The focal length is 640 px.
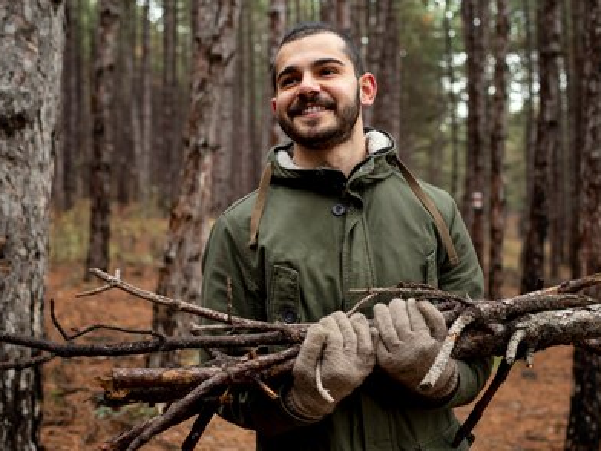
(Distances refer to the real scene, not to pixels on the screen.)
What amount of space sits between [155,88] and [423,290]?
40.8m

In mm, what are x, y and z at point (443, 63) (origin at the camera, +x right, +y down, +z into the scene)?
(7118, -8029, 31034)

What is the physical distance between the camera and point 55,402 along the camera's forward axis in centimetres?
598

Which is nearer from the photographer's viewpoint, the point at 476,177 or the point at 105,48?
the point at 105,48

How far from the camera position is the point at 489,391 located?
2226mm

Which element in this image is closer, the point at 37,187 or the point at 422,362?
the point at 422,362

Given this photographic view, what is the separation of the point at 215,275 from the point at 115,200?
86.3 ft

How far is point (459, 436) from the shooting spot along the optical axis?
7.36 ft

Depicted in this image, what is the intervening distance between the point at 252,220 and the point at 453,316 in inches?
31.2

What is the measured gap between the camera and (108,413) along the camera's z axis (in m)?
5.94

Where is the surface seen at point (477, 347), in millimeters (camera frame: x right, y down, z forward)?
(623, 429, 2198)

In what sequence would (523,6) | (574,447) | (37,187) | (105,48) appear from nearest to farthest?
(37,187) → (574,447) → (105,48) → (523,6)

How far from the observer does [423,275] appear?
237 cm

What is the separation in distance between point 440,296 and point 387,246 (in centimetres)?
31

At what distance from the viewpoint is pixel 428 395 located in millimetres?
2016

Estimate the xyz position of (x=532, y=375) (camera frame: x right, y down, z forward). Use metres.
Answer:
(3.63, 2.34, 9.71)

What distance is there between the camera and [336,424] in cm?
215

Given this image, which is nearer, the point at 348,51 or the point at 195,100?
the point at 348,51

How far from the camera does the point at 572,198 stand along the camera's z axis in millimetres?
17182

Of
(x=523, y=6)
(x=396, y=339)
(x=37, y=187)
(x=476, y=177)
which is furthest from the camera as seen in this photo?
(x=523, y=6)

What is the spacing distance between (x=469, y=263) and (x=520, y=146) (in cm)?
4054

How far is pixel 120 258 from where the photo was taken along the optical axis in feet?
44.4

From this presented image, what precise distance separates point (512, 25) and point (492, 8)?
50.5 inches
